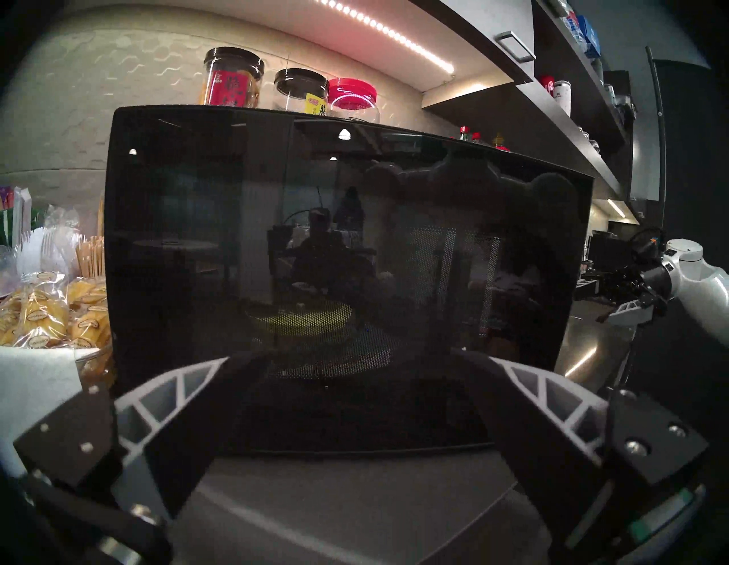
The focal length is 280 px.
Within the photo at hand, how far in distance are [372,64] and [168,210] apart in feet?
2.338

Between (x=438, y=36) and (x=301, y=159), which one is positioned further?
(x=438, y=36)

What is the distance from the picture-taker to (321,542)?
17.5 cm

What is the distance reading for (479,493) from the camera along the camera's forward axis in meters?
0.229

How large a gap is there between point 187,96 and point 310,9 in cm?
29.8

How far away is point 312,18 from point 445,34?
270 mm

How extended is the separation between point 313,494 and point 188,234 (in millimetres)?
236

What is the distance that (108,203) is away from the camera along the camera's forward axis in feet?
0.590

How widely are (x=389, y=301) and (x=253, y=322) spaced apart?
4.22 inches

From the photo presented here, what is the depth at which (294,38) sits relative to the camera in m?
0.558

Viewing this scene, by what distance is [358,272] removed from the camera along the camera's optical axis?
209mm

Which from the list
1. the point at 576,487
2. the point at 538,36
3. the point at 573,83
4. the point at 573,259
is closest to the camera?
the point at 576,487

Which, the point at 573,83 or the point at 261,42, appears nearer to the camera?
the point at 261,42

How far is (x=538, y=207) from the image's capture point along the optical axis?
0.219 metres

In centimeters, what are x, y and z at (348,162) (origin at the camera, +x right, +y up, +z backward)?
(-1.0, 8.3, -19.1)

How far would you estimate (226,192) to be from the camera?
0.626 ft

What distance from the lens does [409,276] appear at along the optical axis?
0.708 feet

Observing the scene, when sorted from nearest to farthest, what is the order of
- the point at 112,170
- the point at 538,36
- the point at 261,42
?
the point at 112,170 → the point at 261,42 → the point at 538,36

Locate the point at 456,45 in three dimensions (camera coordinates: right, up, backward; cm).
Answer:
(19.4, 48.8, -50.0)

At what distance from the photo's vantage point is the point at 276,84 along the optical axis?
44.1 centimetres

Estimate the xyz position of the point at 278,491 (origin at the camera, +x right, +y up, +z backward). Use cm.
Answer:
(-7.3, -18.1, -21.5)

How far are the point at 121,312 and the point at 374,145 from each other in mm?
237

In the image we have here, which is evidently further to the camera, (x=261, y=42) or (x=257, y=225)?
(x=261, y=42)
